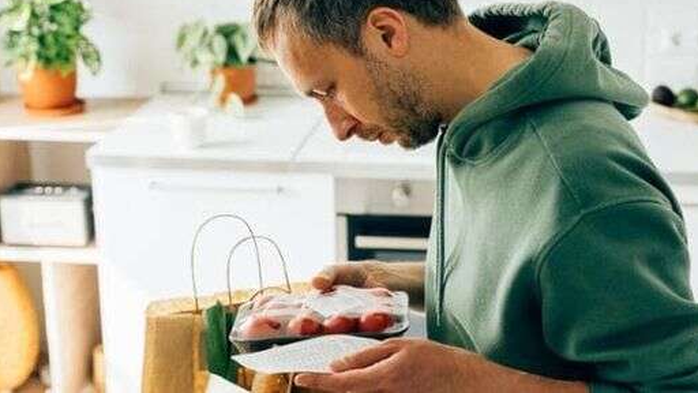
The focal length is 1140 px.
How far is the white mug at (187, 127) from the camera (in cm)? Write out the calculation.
Opposite edges: (189, 106), (189, 149)
True size ≈ 10.1 cm
Apparent size = 149 - 106 = 43 px
Depth = focal length × true size / apparent size = 1140 × 10.1 / 43 = 267.8 cm
